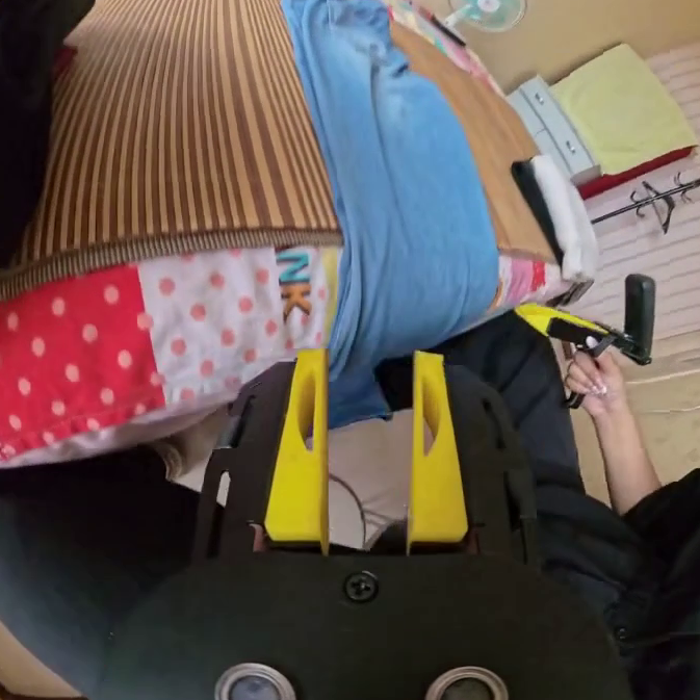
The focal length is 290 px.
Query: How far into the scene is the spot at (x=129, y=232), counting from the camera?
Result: 14.0cm
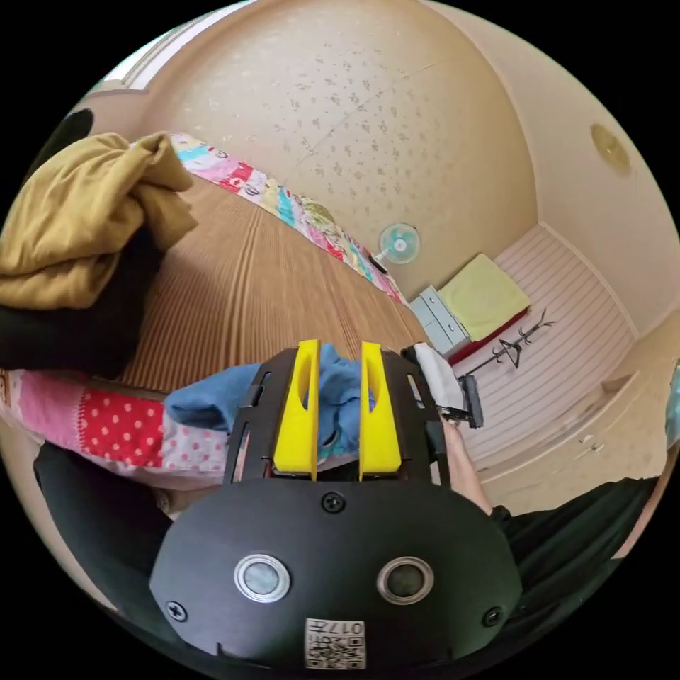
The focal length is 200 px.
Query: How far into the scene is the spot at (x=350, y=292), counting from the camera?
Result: 88.1cm
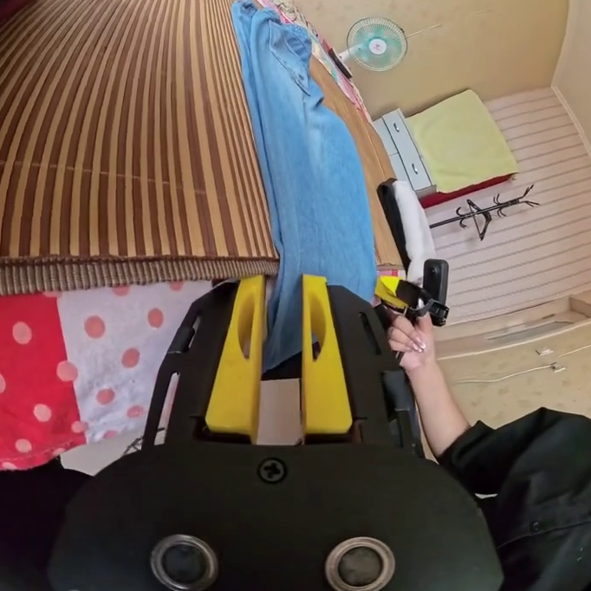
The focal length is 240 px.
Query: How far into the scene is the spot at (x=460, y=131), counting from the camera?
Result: 185.0cm
